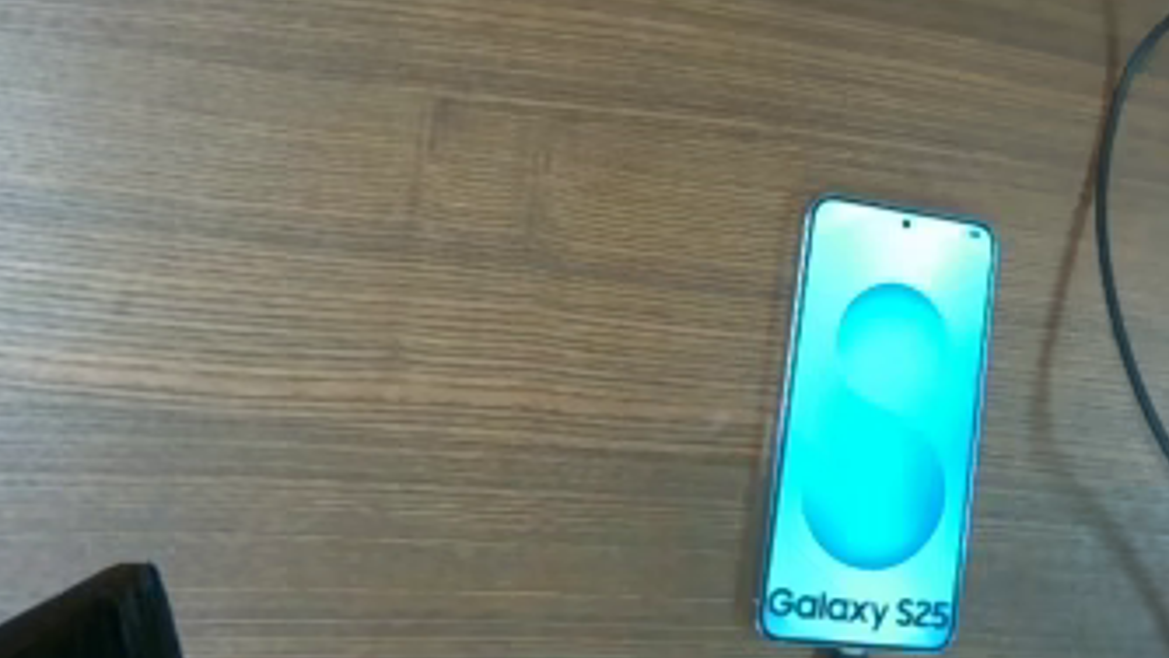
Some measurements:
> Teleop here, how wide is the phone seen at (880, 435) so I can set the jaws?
About 6.9 centimetres across.
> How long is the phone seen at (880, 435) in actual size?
Estimated 14.5 centimetres.
